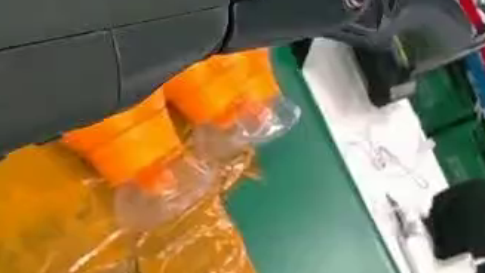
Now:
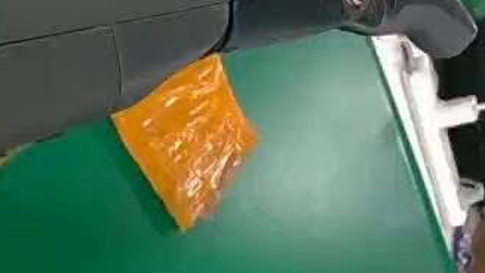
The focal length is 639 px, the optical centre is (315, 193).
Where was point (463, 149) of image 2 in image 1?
out of view
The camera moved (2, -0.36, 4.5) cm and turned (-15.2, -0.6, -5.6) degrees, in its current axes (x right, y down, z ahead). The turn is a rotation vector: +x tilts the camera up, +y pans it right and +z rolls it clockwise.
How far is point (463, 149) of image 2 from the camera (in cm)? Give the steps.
Same point in image 1: out of view, so can't triangulate
Depth ≈ 90.7 cm
